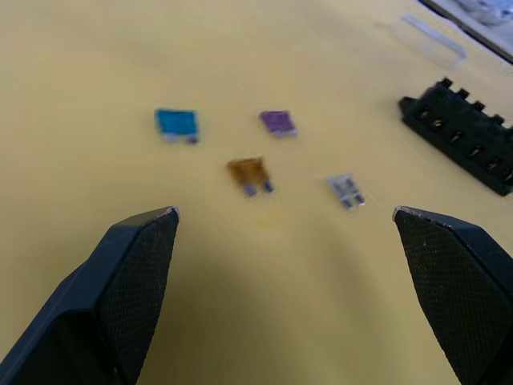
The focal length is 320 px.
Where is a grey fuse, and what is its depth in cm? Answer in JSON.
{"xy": [345, 189], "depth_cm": 17.2}
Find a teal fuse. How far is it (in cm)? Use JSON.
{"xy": [177, 123], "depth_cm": 15.7}
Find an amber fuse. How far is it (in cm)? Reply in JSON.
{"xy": [249, 171], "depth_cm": 15.5}
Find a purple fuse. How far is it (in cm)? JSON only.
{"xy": [278, 123], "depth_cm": 19.0}
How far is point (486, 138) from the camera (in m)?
0.228
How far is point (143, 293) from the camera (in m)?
0.072
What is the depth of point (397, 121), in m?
0.258
